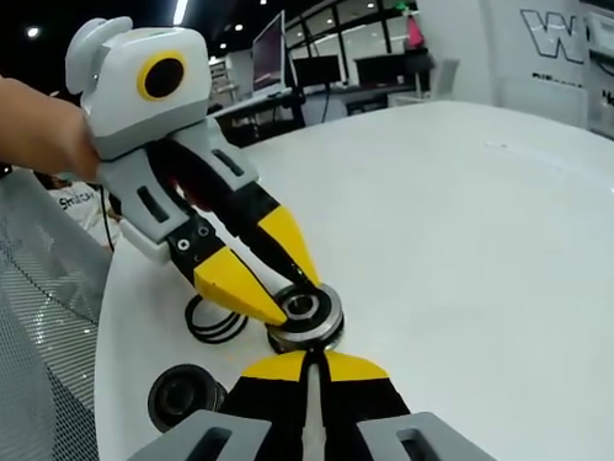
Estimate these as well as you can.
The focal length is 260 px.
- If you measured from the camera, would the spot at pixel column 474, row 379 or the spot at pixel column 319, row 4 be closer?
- Looks like the spot at pixel column 474, row 379.
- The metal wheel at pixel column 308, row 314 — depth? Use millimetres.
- Around 125 millimeters.
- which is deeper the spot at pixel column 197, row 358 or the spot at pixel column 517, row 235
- The spot at pixel column 517, row 235, it's more distant.
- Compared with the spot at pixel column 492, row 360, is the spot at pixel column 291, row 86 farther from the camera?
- Yes.
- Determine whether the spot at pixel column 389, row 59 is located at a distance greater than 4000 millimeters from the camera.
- No.
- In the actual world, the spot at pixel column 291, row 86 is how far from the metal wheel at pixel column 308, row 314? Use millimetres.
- Looks like 673 millimeters.
